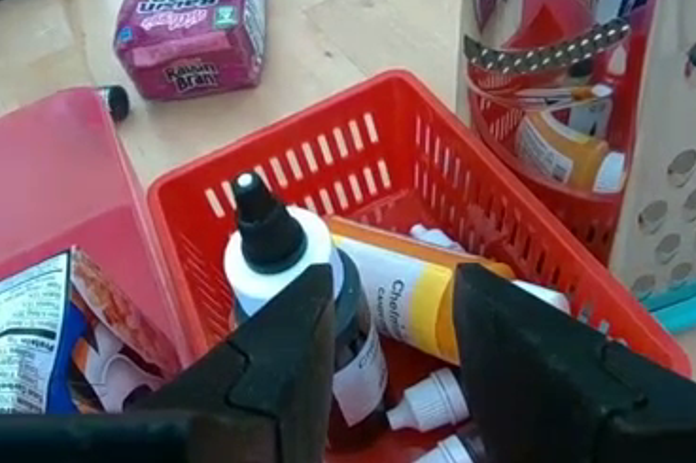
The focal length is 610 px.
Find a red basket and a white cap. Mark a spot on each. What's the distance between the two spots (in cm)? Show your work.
Red basket: pixel (373, 157), depth ≈ 25.4 cm
White cap: pixel (432, 407), depth ≈ 19.1 cm
Offset in the image plane ≈ 8.2 cm
Depth offset = 25.4 − 19.1 = 6.3 cm
Straight-line distance = √(offset in the image plane² + depth offset²) = √(8.2² + 6.3²) = 10.3 cm
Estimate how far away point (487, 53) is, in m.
0.18
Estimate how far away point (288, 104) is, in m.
0.33
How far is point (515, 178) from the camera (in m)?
0.19
